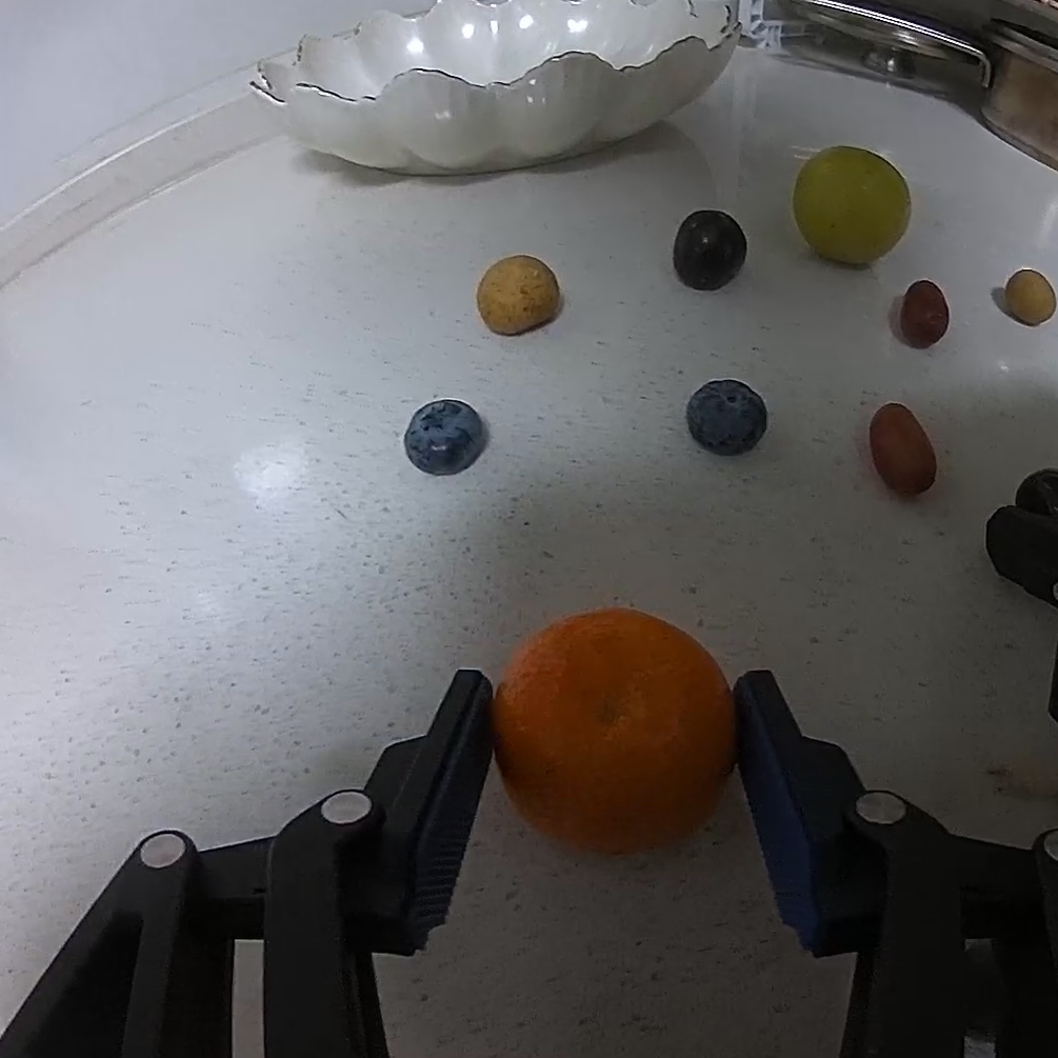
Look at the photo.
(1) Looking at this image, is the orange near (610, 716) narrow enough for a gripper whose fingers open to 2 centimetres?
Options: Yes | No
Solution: No
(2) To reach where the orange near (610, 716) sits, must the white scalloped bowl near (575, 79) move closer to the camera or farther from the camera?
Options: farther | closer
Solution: closer
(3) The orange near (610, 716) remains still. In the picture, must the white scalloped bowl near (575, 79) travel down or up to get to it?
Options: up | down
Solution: down
